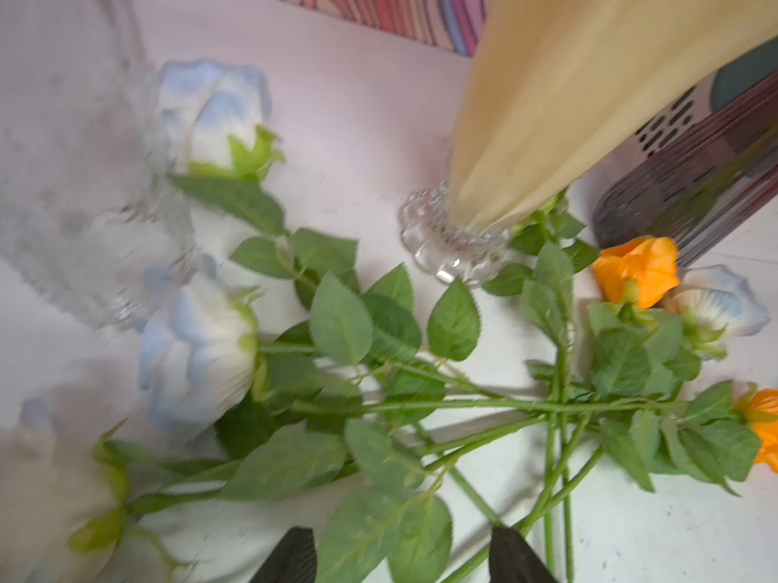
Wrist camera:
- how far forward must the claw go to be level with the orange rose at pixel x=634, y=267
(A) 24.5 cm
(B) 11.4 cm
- A
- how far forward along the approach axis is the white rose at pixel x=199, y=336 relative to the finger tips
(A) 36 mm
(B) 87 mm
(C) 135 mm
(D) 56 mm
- B
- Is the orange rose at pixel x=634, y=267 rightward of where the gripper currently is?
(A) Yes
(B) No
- A
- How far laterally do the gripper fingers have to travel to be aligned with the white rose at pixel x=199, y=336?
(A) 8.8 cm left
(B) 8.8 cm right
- A
